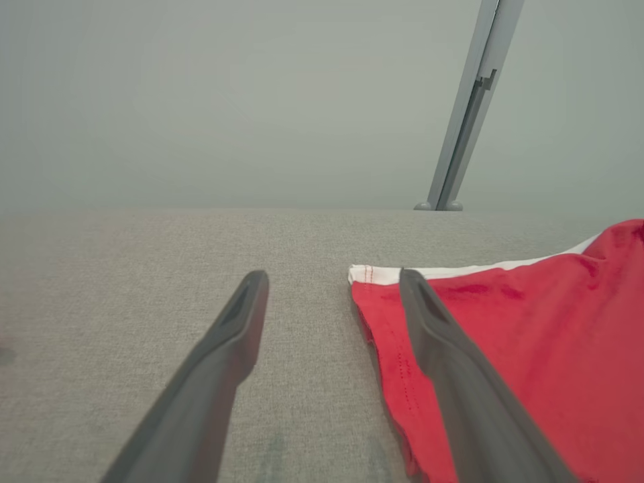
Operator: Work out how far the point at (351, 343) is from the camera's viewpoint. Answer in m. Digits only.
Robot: 0.210
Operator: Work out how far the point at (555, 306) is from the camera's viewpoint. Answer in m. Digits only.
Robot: 0.220
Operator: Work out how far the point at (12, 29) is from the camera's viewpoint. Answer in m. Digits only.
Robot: 0.468
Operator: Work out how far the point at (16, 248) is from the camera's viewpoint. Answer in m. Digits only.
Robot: 0.296
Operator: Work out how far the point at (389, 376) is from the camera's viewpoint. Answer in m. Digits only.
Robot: 0.178
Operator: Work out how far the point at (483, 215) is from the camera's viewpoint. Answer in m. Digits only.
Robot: 0.410
